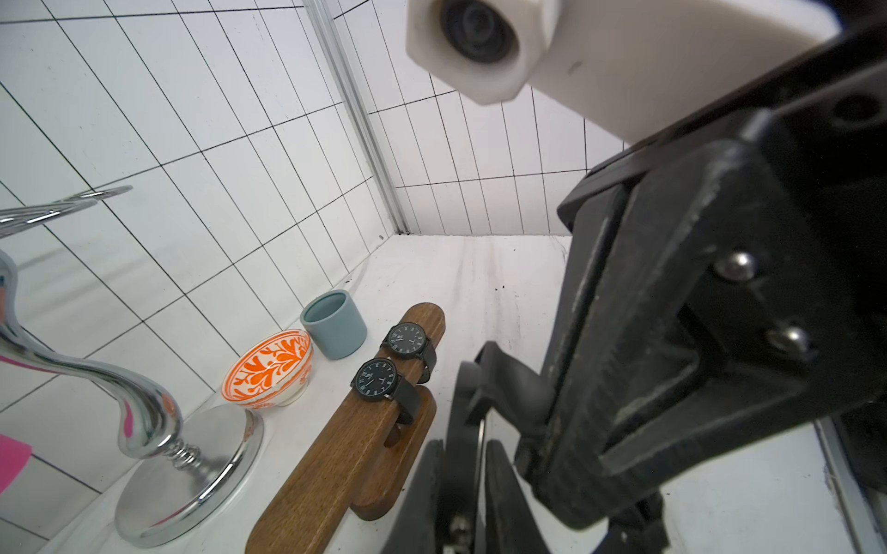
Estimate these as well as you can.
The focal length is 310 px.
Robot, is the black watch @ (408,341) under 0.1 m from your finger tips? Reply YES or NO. NO
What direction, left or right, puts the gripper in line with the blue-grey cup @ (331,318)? left
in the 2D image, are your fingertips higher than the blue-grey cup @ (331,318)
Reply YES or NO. NO
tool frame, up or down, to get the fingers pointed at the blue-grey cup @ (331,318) down
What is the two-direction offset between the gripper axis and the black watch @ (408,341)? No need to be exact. 5 cm left and 11 cm down
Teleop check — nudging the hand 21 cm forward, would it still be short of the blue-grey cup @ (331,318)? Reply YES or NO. YES
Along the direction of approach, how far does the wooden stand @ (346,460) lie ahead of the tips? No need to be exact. 9 cm
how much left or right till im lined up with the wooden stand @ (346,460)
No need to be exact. 9 cm left
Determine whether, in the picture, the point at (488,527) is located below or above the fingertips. below
